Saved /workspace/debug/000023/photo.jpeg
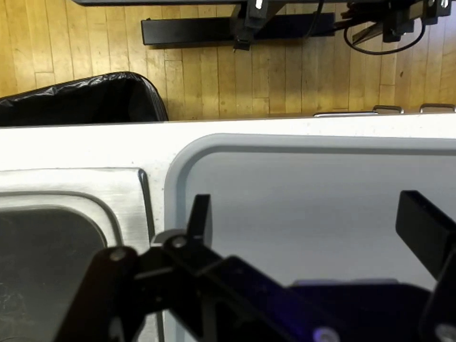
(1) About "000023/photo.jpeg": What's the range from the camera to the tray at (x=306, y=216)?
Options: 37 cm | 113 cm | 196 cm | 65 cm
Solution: 37 cm
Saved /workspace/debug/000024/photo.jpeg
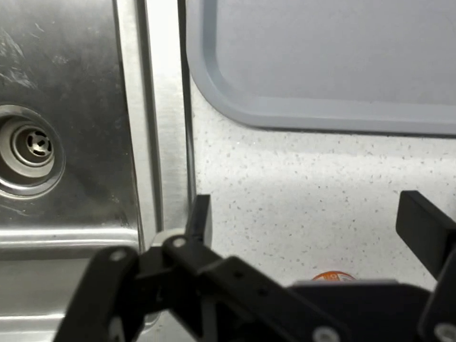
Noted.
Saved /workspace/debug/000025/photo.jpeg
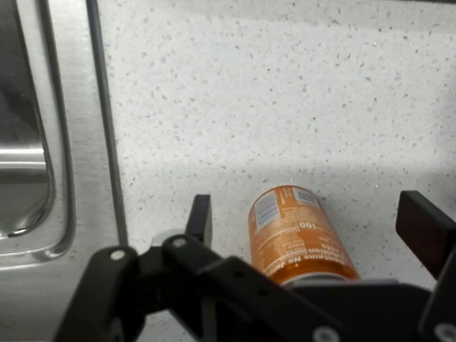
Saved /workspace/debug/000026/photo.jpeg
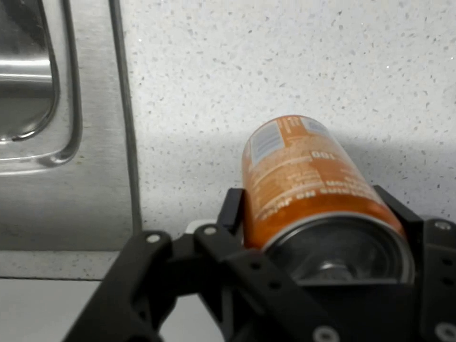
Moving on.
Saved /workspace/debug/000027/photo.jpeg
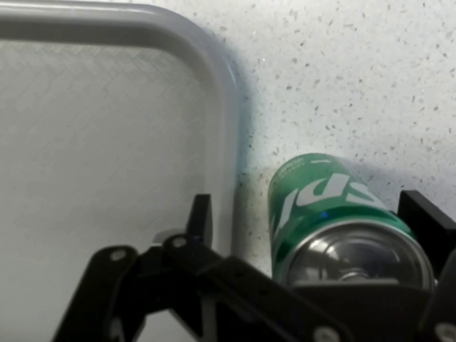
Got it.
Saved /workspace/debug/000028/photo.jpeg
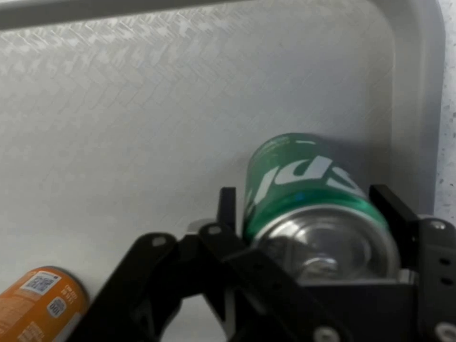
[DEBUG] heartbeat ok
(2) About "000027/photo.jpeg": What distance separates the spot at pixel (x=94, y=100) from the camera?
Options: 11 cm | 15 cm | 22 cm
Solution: 22 cm
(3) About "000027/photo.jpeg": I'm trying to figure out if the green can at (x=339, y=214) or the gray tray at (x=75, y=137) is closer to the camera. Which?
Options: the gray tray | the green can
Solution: the green can
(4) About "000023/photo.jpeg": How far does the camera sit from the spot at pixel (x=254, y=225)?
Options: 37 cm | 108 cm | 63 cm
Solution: 37 cm
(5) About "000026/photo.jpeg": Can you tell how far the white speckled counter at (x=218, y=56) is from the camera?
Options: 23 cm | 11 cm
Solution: 23 cm
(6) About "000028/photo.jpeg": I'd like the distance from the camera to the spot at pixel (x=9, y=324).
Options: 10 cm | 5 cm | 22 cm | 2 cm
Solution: 22 cm
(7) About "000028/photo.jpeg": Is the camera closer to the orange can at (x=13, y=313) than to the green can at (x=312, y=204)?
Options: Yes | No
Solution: No
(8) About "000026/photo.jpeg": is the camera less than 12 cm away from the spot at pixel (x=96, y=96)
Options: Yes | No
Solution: No
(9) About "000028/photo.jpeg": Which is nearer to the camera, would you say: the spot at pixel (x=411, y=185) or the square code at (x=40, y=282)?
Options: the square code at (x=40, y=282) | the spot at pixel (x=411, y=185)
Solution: the spot at pixel (x=411, y=185)
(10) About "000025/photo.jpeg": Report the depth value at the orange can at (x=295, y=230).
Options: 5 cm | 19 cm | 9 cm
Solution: 19 cm
